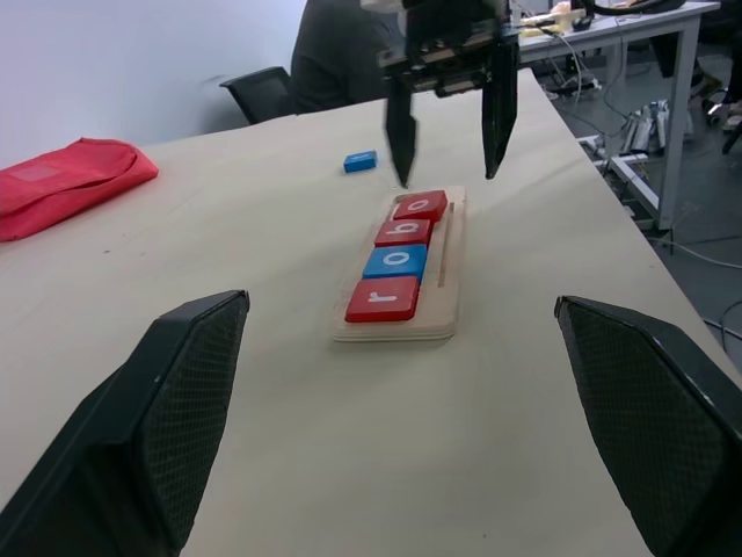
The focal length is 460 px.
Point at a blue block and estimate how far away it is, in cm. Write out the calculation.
Position in the image: (400, 260)
Edges: (368, 259), (424, 263)
Size in pixels = sqrt((424 - 368)^2 + (263 - 259)^2) = 56 px
Real size: about 3.2 cm
Distance = focal length * real size / size in pixels = 460 * 3.2 / 56 = 26.3 cm
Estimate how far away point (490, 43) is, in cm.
23.6
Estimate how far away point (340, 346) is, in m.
0.215
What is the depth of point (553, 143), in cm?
39.3
